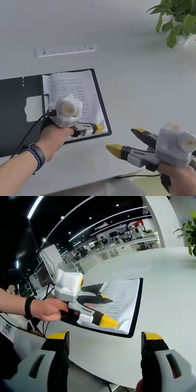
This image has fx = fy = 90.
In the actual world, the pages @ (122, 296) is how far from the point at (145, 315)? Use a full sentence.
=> Measured point to point, the pages @ (122, 296) and the point at (145, 315) are 13.9 centimeters apart.
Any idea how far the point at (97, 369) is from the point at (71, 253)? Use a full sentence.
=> The 3D distance between the point at (97, 369) and the point at (71, 253) comes to 542.2 centimeters.
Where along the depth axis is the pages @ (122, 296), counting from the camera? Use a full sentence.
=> The range from the camera to the pages @ (122, 296) is 34.8 centimeters.
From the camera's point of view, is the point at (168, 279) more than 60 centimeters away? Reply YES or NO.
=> NO
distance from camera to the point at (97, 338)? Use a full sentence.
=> The point at (97, 338) sits 24.6 centimeters from the camera.
